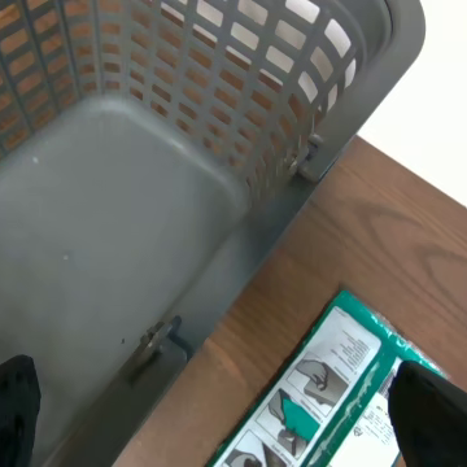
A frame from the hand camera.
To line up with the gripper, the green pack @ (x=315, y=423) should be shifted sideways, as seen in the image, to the left.
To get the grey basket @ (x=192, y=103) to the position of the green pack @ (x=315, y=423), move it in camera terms 0.12 meters to the right, 0.31 meters down and 0.03 meters back.
